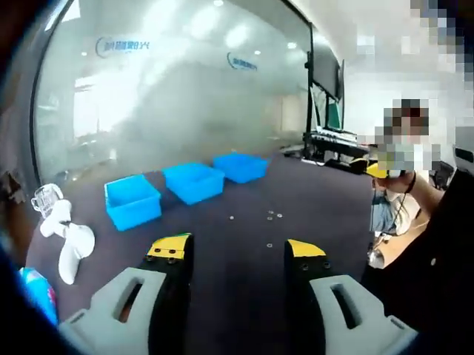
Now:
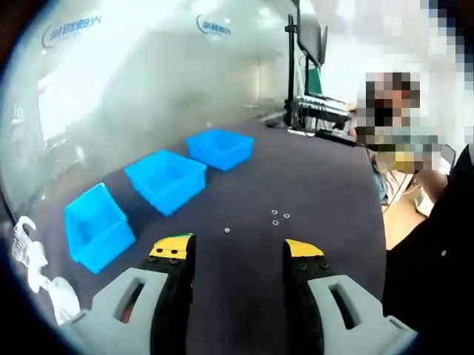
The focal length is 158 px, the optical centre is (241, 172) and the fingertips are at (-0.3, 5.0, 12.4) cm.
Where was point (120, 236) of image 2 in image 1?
[150, 208]
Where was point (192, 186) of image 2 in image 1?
[212, 187]
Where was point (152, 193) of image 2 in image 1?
[180, 187]
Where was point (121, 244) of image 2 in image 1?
[148, 214]
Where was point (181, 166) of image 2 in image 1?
[205, 173]
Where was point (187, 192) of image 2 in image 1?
[207, 191]
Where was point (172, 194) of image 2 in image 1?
[196, 189]
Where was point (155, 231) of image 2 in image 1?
[178, 213]
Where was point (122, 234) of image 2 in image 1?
[152, 207]
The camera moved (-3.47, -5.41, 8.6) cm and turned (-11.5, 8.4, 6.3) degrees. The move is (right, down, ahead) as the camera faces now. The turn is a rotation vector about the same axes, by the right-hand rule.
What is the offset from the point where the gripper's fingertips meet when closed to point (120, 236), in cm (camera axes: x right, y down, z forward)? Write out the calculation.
Match in image 1: (150, 208)
Lens distortion: too large to triangulate
Depth by eye ≈ 16.9 cm
Right of the camera ≈ -18.2 cm
Down from the camera ≈ 9.6 cm
Offset = (right, down, depth) − fingertips = (-18.2, 9.6, 16.9) − (-0.3, 5.0, 12.4) = (-17.9, 4.6, 4.5) cm
Between the fingers? no
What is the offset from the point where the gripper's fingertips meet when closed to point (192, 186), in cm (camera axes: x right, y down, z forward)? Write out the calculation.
Match in image 1: (212, 187)
Lens distortion: small
Corrected for the turn = (212, 187) rotated by (11.5, -8.4, -6.3) degrees = (187, 160)
Disparity in y = 160 − 186 = -26 px
Pixels from centre = 160 − 172 = -12 px
Depth = (focal length × move down − pixels from centre × move ahead) ÷ disparity = (158 × (-5.41) − (-12) × 8.6) ÷ (-26) = (-854.78 − (-103.2)) ÷ (-26) = -751.58 ÷ (-26) = 28.9 cm
Right of the camera ≈ -9.4 cm
Down from the camera ≈ 2.8 cm
Offset = (right, down, depth) − fingertips = (-9.4, 2.8, 28.9) − (-0.3, 5.0, 12.4) = (-9.1, -2.2, 16.5) cm
Between the fingers? no
